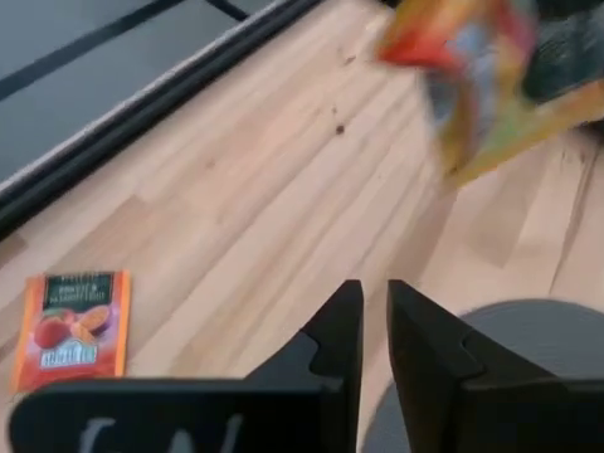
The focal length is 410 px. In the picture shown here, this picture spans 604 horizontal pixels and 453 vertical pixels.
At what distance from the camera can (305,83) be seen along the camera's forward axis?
44.2 centimetres

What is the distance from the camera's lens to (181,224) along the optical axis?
34.3cm

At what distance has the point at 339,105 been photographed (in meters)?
0.43

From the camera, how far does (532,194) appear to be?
1.365 feet

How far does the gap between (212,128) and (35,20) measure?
5.340 ft

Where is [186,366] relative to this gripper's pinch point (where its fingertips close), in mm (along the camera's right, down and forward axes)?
(-100, 78, 183)

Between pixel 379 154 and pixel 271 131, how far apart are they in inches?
4.35

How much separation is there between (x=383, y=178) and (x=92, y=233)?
10.08 inches

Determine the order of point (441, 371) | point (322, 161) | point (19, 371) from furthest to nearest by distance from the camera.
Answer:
point (322, 161) → point (19, 371) → point (441, 371)

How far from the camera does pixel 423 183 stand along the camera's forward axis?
1.316ft

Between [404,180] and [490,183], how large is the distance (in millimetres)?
98

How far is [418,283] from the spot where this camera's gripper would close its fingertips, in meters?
0.25

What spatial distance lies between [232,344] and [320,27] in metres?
0.39

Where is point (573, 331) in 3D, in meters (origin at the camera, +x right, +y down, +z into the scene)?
(0.243, 0.094, 0.341)

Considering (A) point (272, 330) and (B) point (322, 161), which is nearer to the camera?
(A) point (272, 330)

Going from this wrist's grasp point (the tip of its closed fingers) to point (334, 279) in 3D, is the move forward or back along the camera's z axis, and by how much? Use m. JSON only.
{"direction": "forward", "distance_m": 0.230}

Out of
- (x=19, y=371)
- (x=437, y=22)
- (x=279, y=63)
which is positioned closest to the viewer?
(x=437, y=22)

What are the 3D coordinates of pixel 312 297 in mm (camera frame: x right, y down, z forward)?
(9, 57, 328)

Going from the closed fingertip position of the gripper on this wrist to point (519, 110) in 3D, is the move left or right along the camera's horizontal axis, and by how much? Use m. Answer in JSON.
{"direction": "right", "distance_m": 0.041}

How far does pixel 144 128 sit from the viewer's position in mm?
381

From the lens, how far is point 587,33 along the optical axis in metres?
0.11

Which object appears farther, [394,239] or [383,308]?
[394,239]

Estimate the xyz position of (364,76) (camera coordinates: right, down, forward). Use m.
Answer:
(0.072, -0.172, 0.463)

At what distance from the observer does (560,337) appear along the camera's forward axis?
1.103 ft

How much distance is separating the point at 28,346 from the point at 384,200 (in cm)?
29.6

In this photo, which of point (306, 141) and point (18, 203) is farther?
point (306, 141)

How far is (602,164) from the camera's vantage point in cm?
45.6
